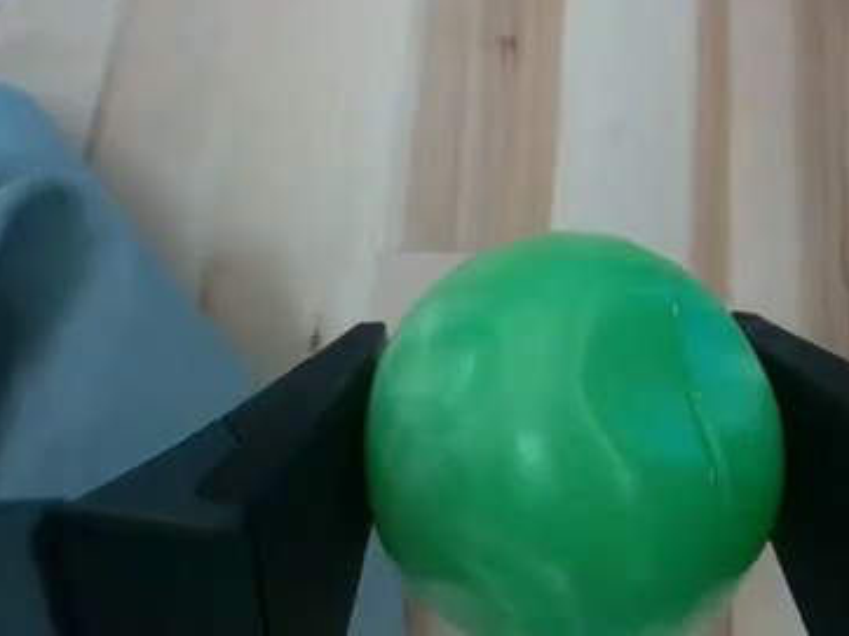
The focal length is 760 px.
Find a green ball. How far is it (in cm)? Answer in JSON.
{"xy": [573, 407], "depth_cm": 7.1}
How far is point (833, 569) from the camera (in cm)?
7.8
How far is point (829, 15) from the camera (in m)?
0.198
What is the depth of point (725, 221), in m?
0.185
